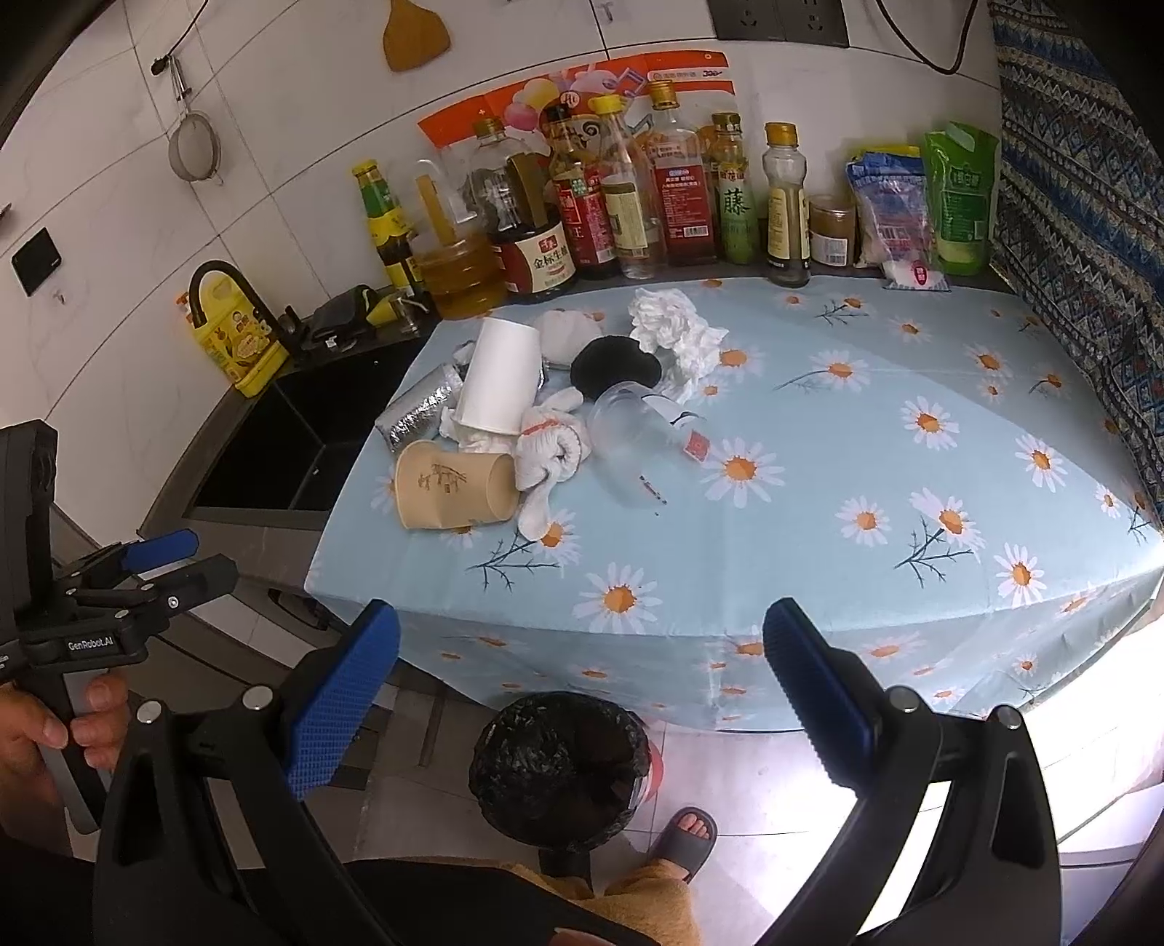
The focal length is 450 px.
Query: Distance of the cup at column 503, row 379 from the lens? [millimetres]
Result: 351 millimetres
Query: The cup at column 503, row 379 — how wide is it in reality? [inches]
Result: 2.4 inches
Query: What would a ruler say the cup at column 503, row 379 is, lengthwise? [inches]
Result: 3.6 inches
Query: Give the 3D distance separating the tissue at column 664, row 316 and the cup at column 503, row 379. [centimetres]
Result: 16.7 centimetres
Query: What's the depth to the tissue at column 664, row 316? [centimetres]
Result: 39.8 centimetres
